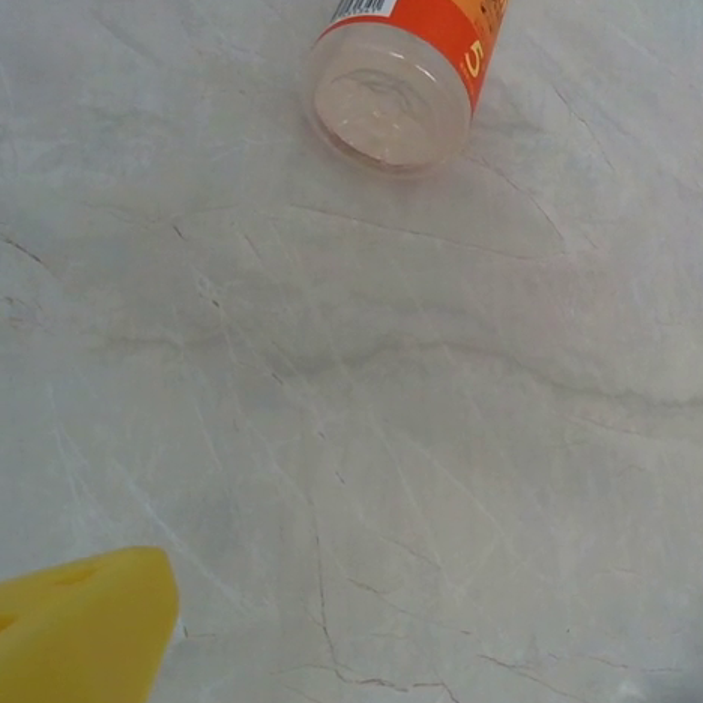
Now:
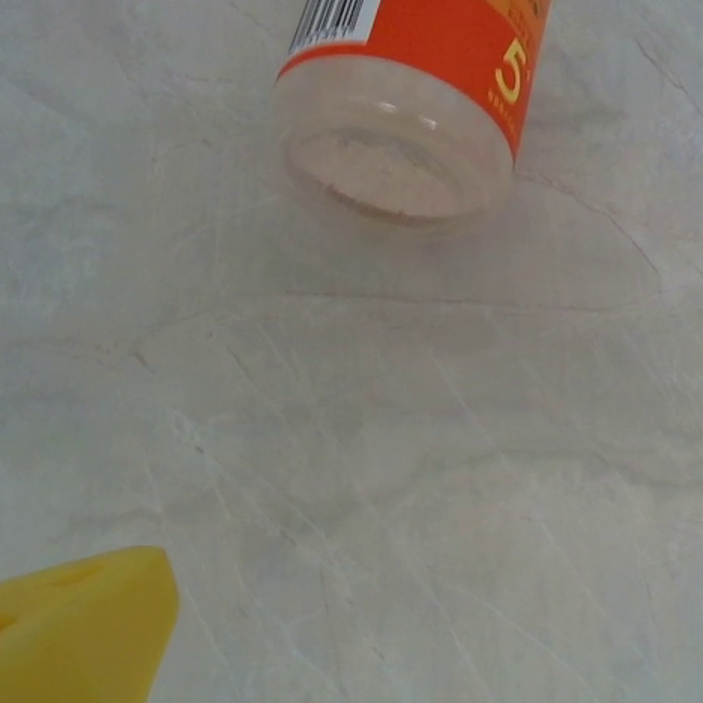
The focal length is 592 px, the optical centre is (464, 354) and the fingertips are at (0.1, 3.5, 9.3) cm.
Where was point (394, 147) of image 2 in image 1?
[392, 96]
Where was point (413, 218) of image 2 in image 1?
[392, 166]
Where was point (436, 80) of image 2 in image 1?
[430, 46]
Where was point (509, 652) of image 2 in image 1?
[442, 492]
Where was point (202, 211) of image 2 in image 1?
[235, 137]
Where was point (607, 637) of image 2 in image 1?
[517, 492]
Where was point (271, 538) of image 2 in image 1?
[264, 377]
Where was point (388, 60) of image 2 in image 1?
[401, 29]
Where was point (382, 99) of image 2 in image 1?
[395, 51]
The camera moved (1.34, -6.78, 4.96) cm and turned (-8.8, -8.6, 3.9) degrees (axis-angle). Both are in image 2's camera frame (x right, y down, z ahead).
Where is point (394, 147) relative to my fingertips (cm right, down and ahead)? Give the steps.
Match in image 1: (392, 96)
Lens distortion: small
Corrected for the turn = (392, 96) rotated by (8.8, 8.6, -3.9) degrees = (457, -15)
Parallax in y = -15 - 147 = -162 px
Pixels from centre = -15 - 354 = -369 px
Depth = (focal length * move down - pixels from centre * move ahead) / parallax = (592 * (-6.78) - (-369) * 4.96) / (-162) = (-4013.76 - (-1830.24)) / (-162) = -2183.52 / (-162) = 13.5 cm
Right of the camera = (x - centre x) * depth / focal length = (394 - 464) * 13.5 / 592 = -1.6 cm
Down from the camera = (y - centre y) * depth / focal length = (147 - 354) * 13.5 / 592 = -4.7 cm
Offset = (right, down, depth) - fingertips = (-1.6, -4.7, 13.5) - (0.1, 3.5, 9.3) = (-1.7, -8.2, 4.2) cm
Between the fingers? no
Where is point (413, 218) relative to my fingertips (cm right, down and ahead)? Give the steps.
Match in image 1: (392, 166)
Lens distortion: small
Corrected for the turn = (392, 166) rotated by (8.8, 8.6, -3.9) degrees = (463, 65)
Parallax in y = 65 - 218 = -153 px
Pixels from centre = 65 - 354 = -289 px
Depth = (focal length * move down - pixels from centre * move ahead) / parallax = (592 * (-6.78) - (-289) * 4.96) / (-153) = (-4013.76 - (-1433.44)) / (-153) = -2580.32 / (-153) = 16.9 cm
Right of the camera = (x - centre x) * depth / focal length = (413 - 464) * 16.9 / 592 = -1.5 cm
Down from the camera = (y - centre y) * depth / focal length = (218 - 354) * 16.9 / 592 = -3.9 cm
Offset = (right, down, depth) - fingertips = (-1.5, -3.9, 16.9) - (0.1, 3.5, 9.3) = (-1.6, -7.4, 7.6) cm
Between the fingers? no
